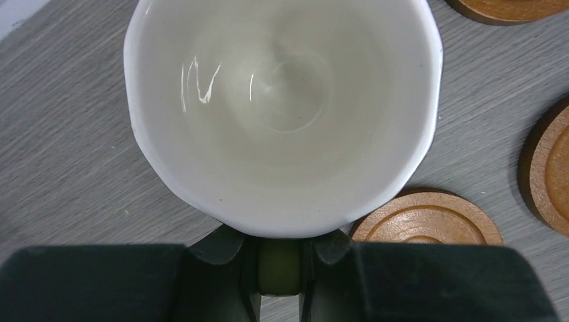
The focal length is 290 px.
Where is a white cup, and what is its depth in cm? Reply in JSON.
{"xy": [283, 87], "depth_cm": 12.6}
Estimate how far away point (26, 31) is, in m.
0.208
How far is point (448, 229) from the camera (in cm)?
20.2
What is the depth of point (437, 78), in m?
0.083
